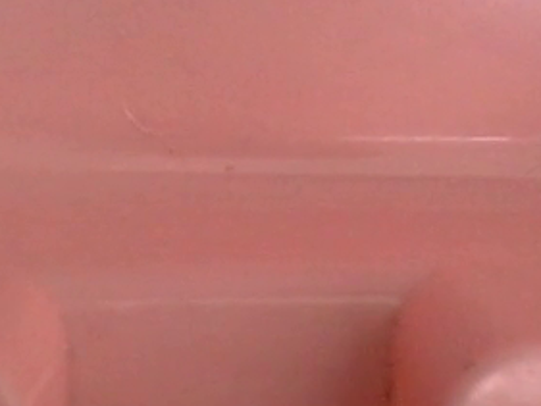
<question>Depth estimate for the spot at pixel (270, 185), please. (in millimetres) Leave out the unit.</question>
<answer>66</answer>
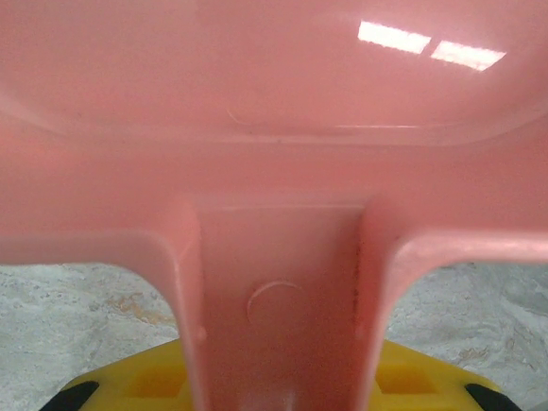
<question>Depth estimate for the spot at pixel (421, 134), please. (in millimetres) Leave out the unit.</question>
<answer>67</answer>
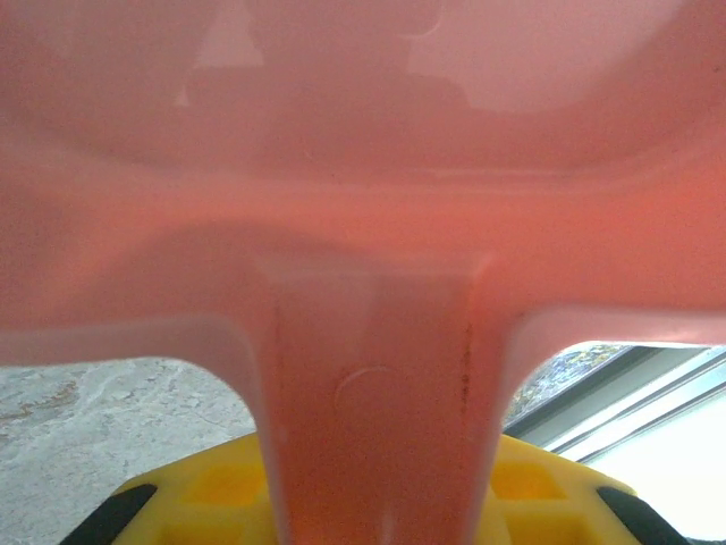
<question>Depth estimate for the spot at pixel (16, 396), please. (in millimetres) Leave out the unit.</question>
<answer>130</answer>
